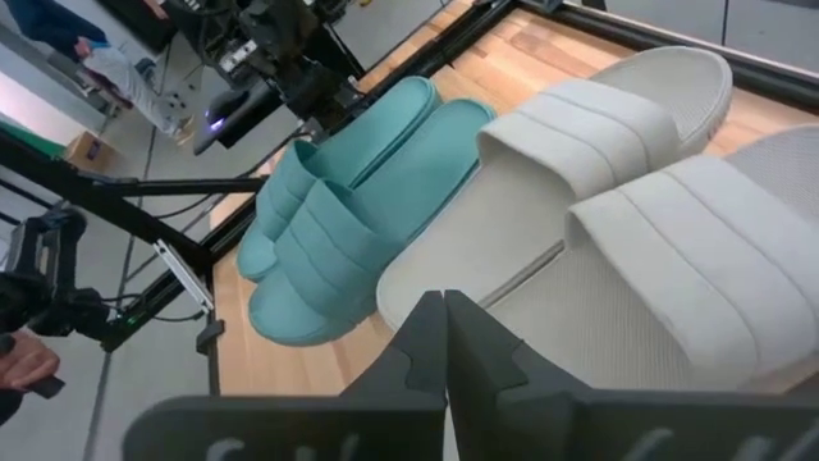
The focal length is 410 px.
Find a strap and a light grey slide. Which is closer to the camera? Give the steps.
Strap: pixel (709, 247), depth ≈ 16.6 cm
Light grey slide: pixel (618, 123), depth ≈ 22.2 cm
Compare the depths: 16.6 < 22.2
Closer to the camera: strap
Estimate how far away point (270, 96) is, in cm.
96.9
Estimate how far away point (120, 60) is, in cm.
458.9
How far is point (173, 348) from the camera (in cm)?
230.8
